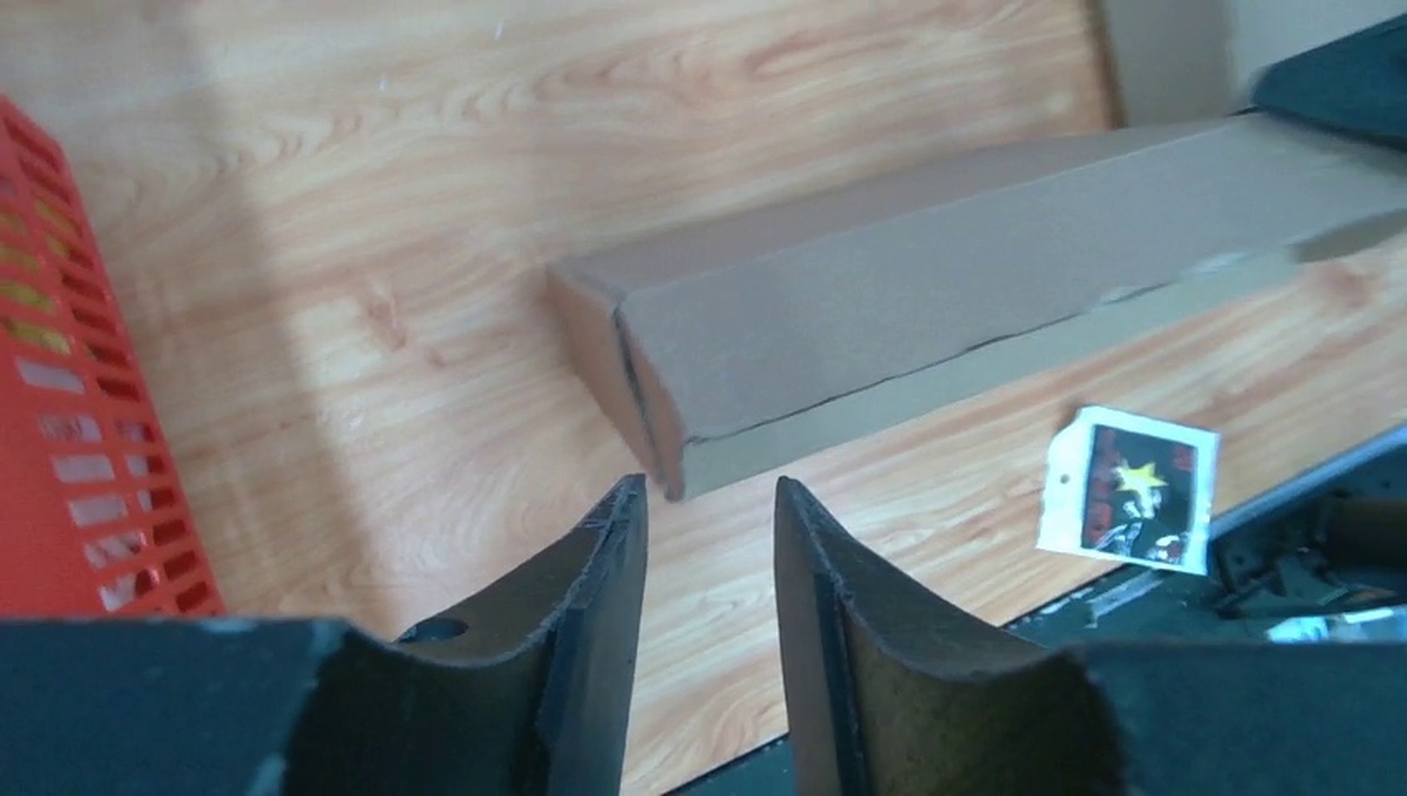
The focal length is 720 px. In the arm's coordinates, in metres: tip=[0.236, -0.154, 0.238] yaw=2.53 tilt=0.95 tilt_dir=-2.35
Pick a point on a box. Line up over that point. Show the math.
Box: pixel (778, 327)
Where the gripper would land: (608, 456)
Offset right in the image ≈ 0.026 m
Offset up in the image ≈ 0.040 m
Image right, in the arm's axes = (cos(yaw), sin(yaw)) = (cos(2.53), sin(2.53)) = (-0.819, 0.574)
Image up, in the arm's axes = (-sin(yaw), cos(yaw)) = (-0.574, -0.819)
Move = offset right × image right + offset up × image up = 0.026 × (-0.819, 0.574) + 0.040 × (-0.574, -0.819) = (-0.044, -0.018) m
Target = tip + move = (0.236, -0.154) + (-0.044, -0.018) = (0.192, -0.172) m
Length of the move = √((-0.044)² + (-0.018)²) = 0.048 m
Lined up already (within 0.02 m)? 0.048 ≥ 0.02, so no
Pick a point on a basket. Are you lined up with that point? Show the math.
Basket: pixel (100, 546)
Where the gripper would land: (608, 456)
Offset right in the image ≈ -0.182 m
Offset up in the image ≈ -0.028 m
Image right, in the arm's axes = (cos(yaw), sin(yaw)) = (cos(2.53), sin(2.53)) = (-0.819, 0.574)
Image up, in the arm's axes = (-sin(yaw), cos(yaw)) = (-0.574, -0.819)
Move = offset right × image right + offset up × image up = -0.182 × (-0.819, 0.574) + (-0.028) × (-0.574, -0.819) = (0.165, -0.082) m
Target = tip + move = (0.236, -0.154) + (0.165, -0.082) = (0.401, -0.236) m
Length of the move = √(0.165² + (-0.082)²) = 0.184 m
Lined up (within 0.02 m)? 0.184 ≥ 0.02, so no
